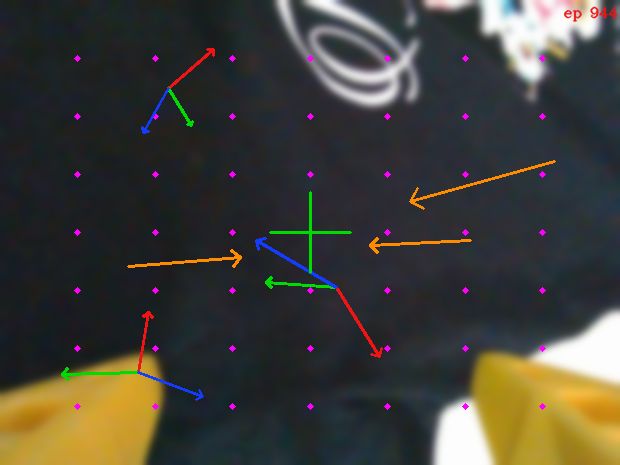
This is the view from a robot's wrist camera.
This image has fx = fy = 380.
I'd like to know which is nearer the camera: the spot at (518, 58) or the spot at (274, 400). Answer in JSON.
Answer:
{"answer": "spot at (274, 400)"}
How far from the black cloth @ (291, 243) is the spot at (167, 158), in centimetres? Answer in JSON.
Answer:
{"answer_cm": 5.4}
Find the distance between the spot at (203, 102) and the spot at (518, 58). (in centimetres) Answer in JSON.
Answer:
{"answer_cm": 17.3}
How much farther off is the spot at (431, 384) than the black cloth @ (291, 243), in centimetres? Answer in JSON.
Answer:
{"answer_cm": 3.1}
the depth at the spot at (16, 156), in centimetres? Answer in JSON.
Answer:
{"answer_cm": 11.0}
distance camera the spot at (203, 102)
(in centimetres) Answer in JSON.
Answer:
{"answer_cm": 13.2}
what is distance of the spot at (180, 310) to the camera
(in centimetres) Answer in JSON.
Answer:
{"answer_cm": 13.0}
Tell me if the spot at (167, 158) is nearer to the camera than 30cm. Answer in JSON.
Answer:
{"answer": true}
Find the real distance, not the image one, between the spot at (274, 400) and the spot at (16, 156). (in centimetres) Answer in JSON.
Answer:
{"answer_cm": 11.9}
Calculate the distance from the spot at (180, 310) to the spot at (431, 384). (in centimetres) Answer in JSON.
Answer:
{"answer_cm": 12.1}
